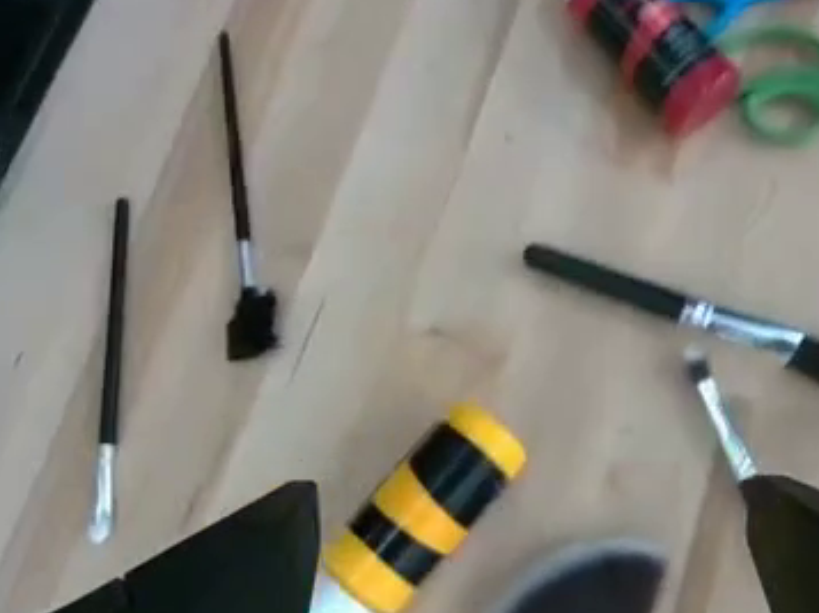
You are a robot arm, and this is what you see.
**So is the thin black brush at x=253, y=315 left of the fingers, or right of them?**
Left.

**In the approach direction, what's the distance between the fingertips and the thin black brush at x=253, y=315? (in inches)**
~7.6 inches.

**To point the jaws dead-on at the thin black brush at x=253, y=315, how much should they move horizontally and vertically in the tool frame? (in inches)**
Left 4.0 inches / down 0.8 inches.

